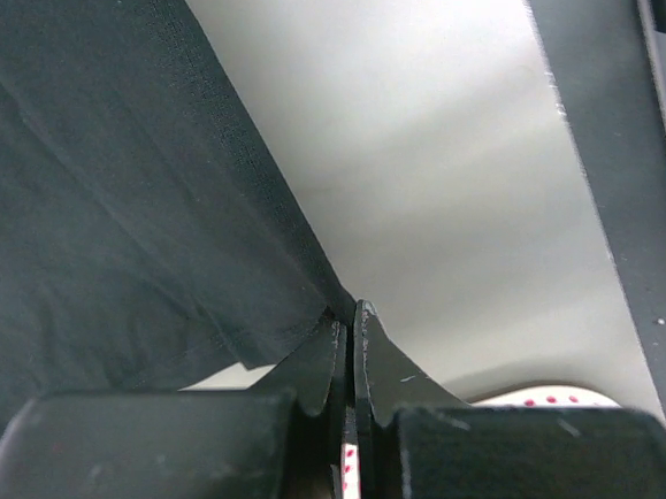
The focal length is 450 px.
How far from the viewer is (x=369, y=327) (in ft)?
0.39

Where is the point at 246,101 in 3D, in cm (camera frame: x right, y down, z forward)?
(-3.3, -5.8, 17.7)

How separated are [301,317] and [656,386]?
20.5cm

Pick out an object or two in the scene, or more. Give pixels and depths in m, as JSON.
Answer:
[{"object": "cloth", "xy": [124, 210], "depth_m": 0.194}]

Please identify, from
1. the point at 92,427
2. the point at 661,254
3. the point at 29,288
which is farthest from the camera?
the point at 29,288

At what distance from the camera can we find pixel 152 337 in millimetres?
235

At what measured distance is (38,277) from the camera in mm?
228

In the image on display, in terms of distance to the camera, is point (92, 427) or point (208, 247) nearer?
point (92, 427)

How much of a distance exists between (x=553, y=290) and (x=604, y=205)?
4.7cm

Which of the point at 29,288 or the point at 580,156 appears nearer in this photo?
the point at 580,156

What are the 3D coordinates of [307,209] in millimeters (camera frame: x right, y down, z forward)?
(-11, -18, 201)

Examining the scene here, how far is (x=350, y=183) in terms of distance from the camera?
0.19m

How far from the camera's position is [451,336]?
23.4 cm

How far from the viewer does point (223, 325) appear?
22.1 cm

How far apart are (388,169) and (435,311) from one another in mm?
81

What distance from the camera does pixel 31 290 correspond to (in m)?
0.23

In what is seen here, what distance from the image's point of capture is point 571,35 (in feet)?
0.50

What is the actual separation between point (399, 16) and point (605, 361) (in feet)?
0.67
